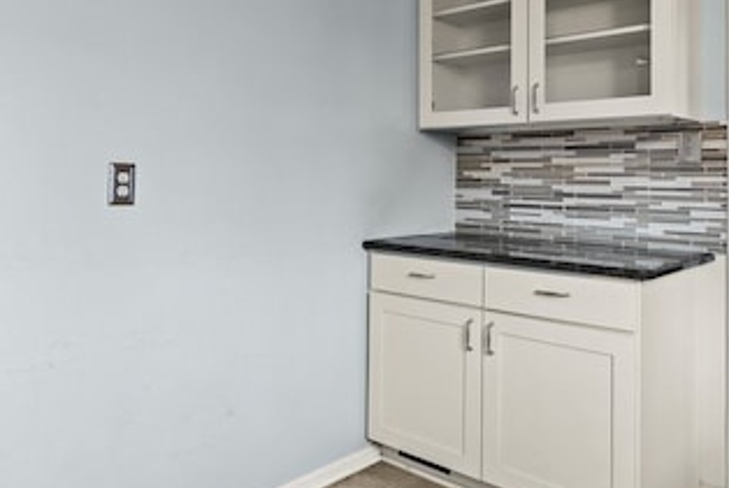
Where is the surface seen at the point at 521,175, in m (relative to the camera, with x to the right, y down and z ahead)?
(0.70, -0.32, 2.97)

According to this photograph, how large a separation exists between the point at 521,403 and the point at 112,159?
1.52m

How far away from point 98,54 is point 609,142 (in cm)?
195

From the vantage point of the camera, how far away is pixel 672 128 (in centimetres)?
251

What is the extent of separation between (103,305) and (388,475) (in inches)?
53.1

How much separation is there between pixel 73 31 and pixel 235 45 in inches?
21.4

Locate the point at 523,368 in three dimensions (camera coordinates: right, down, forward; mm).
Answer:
(528, 399, 2280)

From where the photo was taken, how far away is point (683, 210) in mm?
2495

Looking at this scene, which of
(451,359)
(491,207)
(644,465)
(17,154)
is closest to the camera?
(17,154)

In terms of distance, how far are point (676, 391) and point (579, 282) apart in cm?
51

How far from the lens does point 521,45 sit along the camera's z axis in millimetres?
2508

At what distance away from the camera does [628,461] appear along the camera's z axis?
2066 mm

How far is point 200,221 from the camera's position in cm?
215

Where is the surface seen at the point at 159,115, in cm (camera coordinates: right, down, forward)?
(-63, -40, 201)

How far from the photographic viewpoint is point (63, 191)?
1.83 meters

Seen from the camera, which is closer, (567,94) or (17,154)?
(17,154)

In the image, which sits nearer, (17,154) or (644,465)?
(17,154)

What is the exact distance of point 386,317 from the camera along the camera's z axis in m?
2.70

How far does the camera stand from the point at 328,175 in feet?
8.35

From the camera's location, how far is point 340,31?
8.30 feet

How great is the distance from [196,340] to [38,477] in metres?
0.55

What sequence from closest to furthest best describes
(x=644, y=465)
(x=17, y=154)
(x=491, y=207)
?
(x=17, y=154) → (x=644, y=465) → (x=491, y=207)

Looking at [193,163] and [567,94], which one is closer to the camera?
[193,163]
